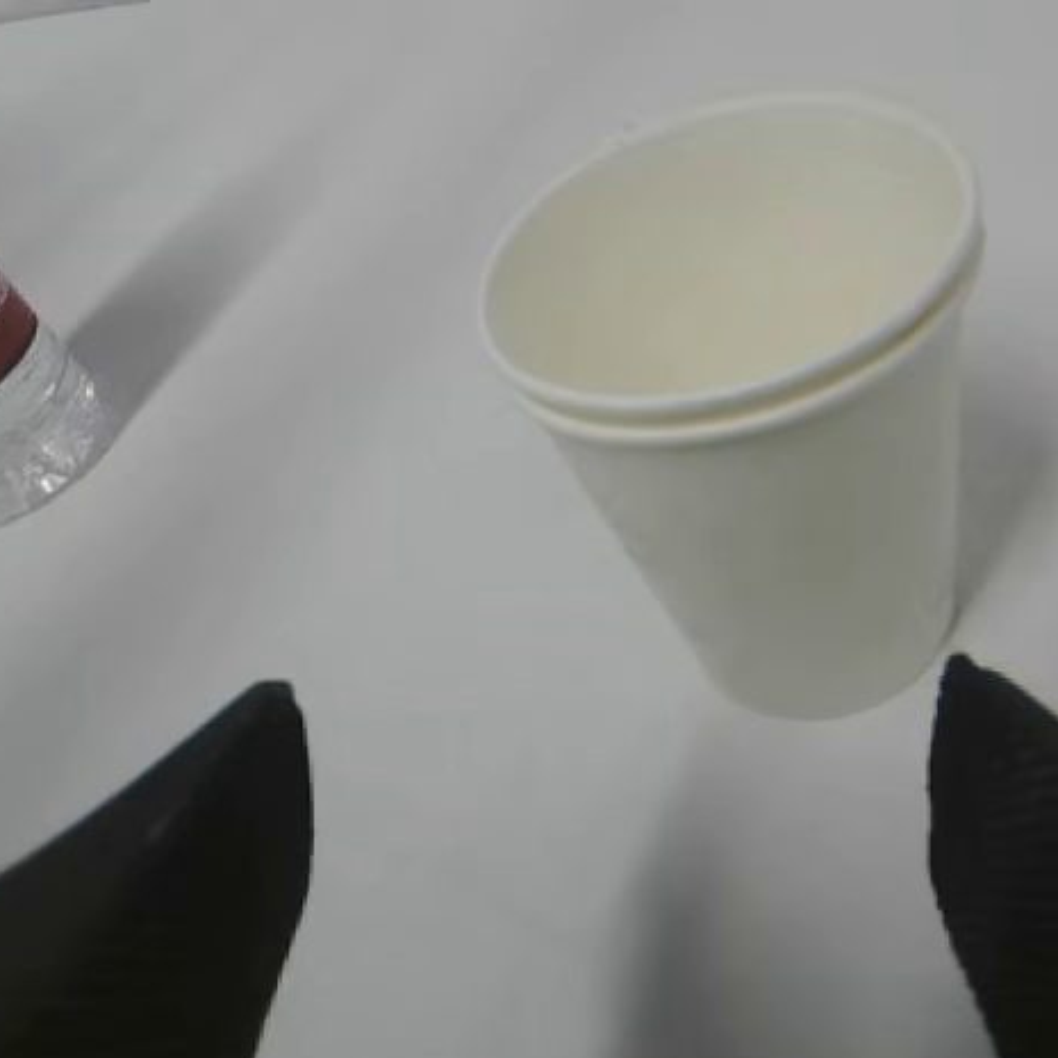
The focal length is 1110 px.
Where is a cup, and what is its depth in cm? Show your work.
Pixel: (722, 308)
Edges: (700, 662), (746, 102)
Size in the image = sqrt((746 - 700)**2 + (662 - 102)**2) = 562 px
Physical size ~ 9.8 cm
Distance = focal length * physical size / size in the image = 1110 * 9.8 / 562 = 19.4 cm
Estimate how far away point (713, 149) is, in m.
0.176
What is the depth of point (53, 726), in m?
0.268
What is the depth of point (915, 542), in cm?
17.7
